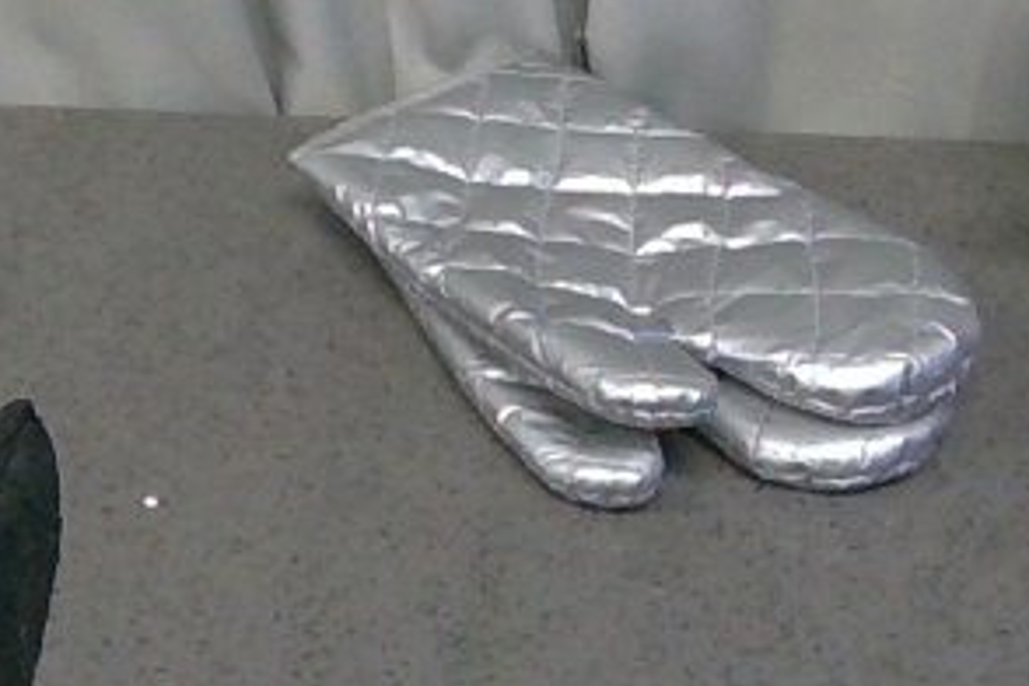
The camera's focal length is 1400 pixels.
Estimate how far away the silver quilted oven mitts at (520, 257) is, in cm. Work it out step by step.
Actual size ≈ 28.0 cm
Edge pixels: (301, 144), (920, 464)
Apparent size = √((920 − 301)² + (464 − 144)²) = 697 px
Depth = focal length × actual size ÷ apparent size = 1400 × 28.0 ÷ 697 = 56.2 cm
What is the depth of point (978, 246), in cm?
61.7
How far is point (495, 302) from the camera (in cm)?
50.7
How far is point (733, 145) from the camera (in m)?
0.69
